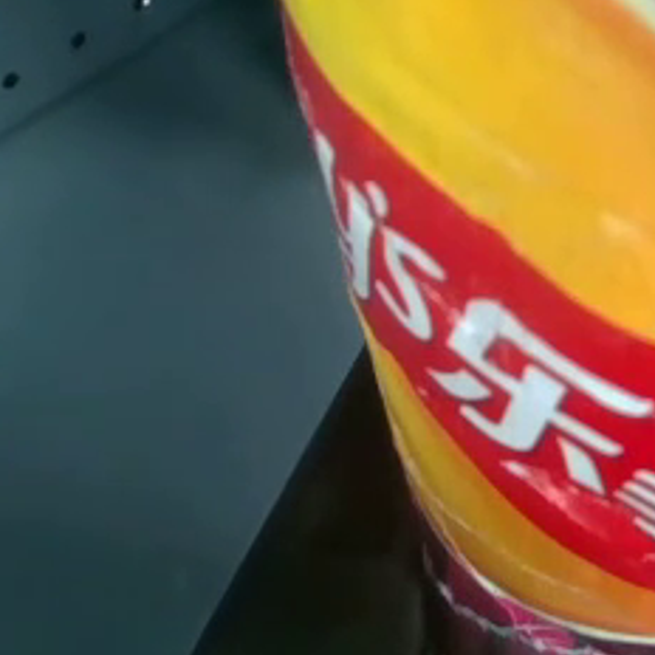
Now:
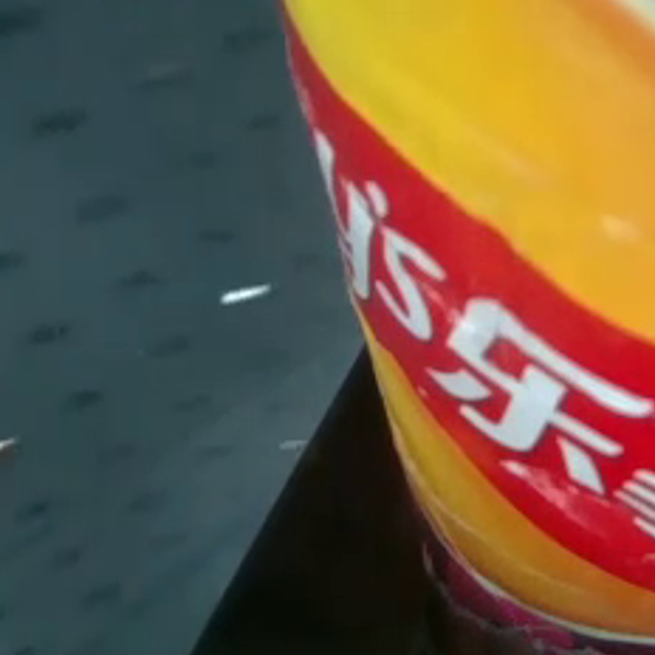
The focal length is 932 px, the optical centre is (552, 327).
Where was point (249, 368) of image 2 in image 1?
out of view
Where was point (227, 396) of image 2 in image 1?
out of view
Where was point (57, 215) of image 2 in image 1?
out of view
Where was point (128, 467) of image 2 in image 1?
out of view
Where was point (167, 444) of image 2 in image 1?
out of view
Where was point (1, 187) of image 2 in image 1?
out of view
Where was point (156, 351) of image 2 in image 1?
out of view
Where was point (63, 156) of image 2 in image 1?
out of view
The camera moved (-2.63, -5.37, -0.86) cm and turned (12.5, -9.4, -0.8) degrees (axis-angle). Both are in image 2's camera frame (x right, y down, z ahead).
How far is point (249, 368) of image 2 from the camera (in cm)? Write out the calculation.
Same point in image 1: out of view, so can't triangulate
Depth by eye ≈ 27.6 cm
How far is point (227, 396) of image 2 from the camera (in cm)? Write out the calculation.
Same point in image 1: out of view, so can't triangulate
Depth by eye ≈ 27.4 cm
